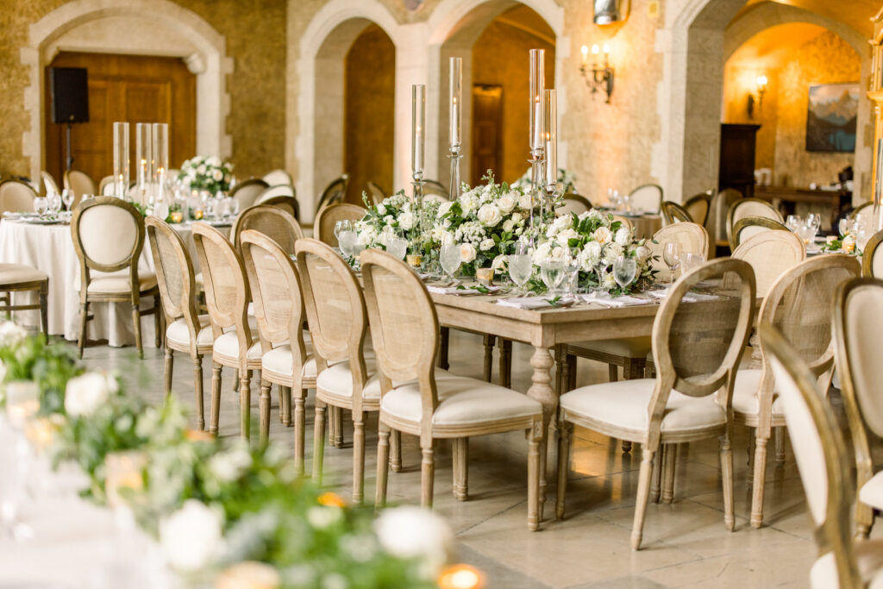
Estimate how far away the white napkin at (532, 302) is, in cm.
365.2
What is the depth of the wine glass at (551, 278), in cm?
373.2
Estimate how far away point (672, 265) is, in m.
4.19
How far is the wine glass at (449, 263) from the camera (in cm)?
423.0
